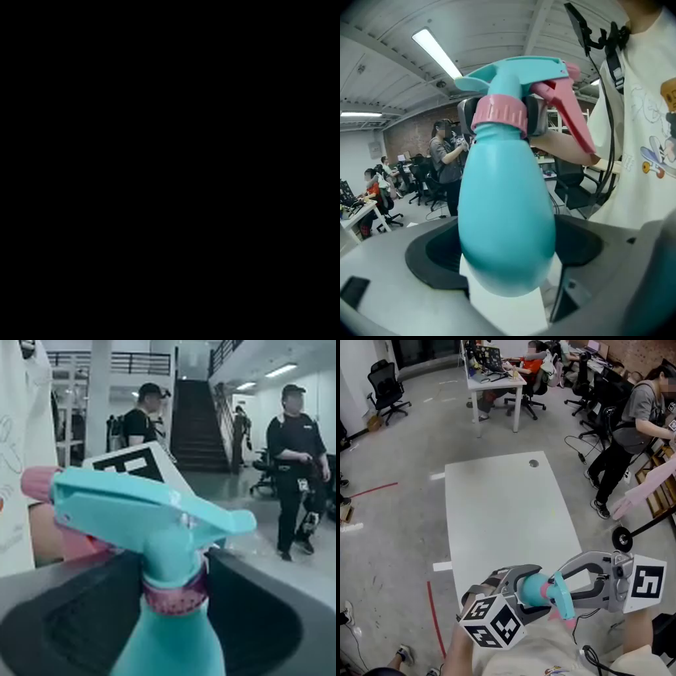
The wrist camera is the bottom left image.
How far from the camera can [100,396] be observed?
3117 millimetres

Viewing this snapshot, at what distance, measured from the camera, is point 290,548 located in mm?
2701

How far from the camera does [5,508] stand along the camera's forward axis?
0.769 feet

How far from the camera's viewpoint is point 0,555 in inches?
9.17

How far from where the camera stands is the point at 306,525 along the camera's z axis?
2645 mm

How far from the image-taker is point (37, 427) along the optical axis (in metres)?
0.307

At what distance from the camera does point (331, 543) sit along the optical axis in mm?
2833

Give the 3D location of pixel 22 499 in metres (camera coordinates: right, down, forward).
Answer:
(-0.165, -0.002, 0.258)

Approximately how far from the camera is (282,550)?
268.7 centimetres

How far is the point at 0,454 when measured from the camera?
21.8cm
